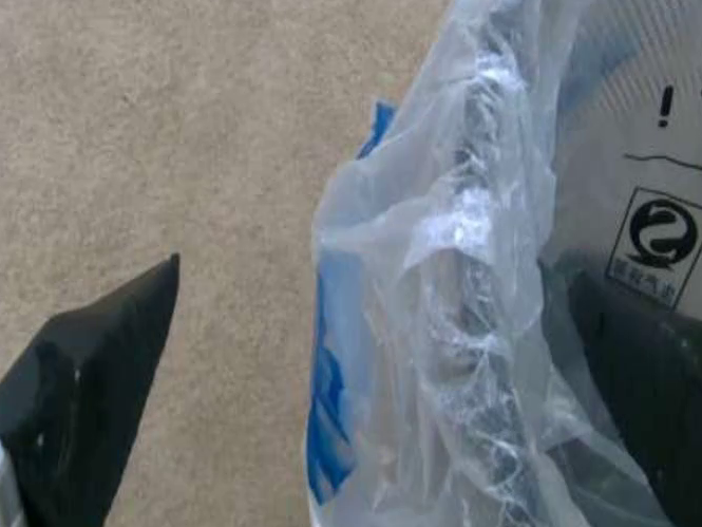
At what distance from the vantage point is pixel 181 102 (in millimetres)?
439

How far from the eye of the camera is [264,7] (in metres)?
0.456

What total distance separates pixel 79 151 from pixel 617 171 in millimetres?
402

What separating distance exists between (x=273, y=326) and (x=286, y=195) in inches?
3.18

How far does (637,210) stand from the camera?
29.5cm

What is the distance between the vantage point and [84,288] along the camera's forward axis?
39.8 centimetres

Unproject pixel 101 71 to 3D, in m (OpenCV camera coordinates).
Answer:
(-0.218, -0.126, 0.452)

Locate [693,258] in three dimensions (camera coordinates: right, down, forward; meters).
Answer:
(0.192, -0.002, 0.294)

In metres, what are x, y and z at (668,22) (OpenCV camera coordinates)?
(0.129, -0.073, 0.215)

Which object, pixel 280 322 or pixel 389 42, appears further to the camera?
pixel 389 42

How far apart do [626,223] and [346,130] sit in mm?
211

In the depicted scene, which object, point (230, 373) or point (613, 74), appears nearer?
point (613, 74)

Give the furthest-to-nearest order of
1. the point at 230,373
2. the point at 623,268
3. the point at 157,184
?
the point at 157,184 → the point at 230,373 → the point at 623,268

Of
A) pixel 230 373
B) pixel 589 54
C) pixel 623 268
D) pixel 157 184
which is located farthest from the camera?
pixel 157 184

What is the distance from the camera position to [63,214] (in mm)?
416

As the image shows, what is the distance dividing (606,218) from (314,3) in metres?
0.277

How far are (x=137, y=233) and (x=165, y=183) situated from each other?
38 millimetres

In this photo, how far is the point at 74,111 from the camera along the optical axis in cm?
44.2

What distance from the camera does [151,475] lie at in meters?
0.357

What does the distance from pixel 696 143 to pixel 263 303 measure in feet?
0.910

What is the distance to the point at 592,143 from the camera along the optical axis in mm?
265

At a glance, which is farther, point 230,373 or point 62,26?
point 62,26

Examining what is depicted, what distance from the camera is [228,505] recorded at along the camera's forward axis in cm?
35.1
